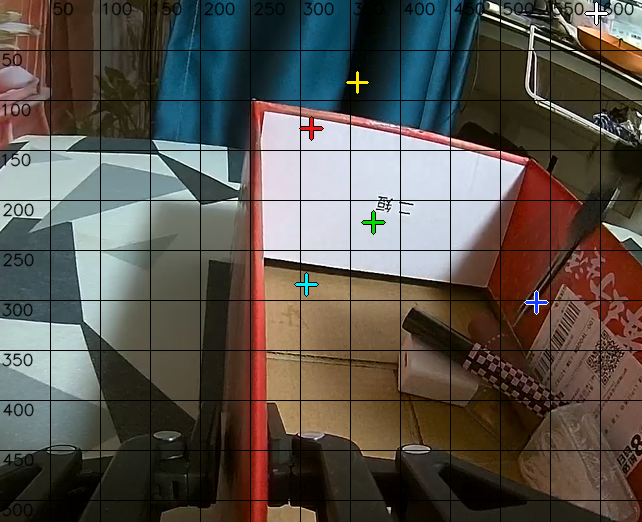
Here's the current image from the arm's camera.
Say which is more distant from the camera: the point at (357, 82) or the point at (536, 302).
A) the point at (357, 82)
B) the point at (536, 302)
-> A)
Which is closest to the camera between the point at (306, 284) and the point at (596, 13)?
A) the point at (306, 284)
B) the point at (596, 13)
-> A)
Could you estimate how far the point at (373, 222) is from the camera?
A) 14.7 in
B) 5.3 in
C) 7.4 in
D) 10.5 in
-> A)
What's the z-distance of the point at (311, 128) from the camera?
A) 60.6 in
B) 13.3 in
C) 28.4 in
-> B)
